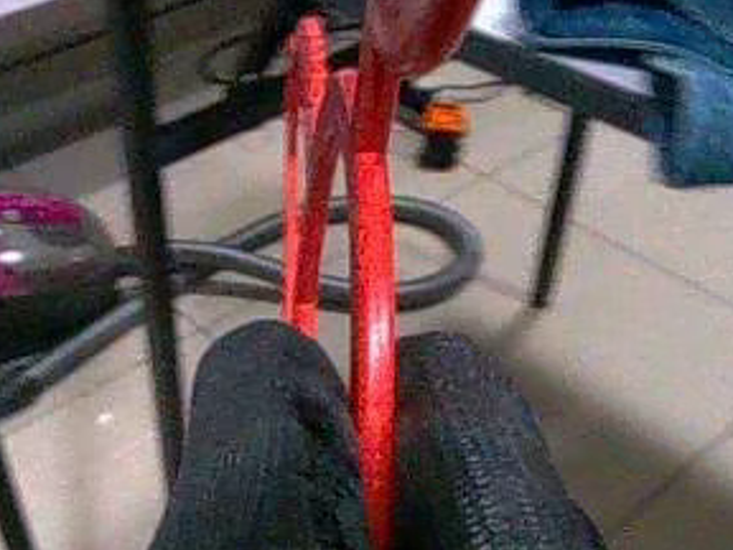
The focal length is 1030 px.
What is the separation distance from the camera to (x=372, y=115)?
88mm

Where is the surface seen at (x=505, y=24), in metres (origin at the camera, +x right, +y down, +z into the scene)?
(0.045, -0.083, 0.355)

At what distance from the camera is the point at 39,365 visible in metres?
1.194

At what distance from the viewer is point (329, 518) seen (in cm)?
6.4

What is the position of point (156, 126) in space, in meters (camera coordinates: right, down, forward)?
(-0.155, -0.109, 0.755)

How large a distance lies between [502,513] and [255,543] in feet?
0.053

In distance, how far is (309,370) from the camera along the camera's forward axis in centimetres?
7.9

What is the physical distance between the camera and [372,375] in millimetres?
82

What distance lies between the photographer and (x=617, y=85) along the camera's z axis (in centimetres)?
32.0

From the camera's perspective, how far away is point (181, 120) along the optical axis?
0.816 metres

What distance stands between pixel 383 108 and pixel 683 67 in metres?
0.237

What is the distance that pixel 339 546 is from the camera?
6.3cm

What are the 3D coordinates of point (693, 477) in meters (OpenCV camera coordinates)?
(0.333, 0.209, 1.097)

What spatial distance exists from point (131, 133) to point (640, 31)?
496mm

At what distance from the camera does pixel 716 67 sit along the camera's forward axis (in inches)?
12.17

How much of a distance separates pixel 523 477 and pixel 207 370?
0.027 m
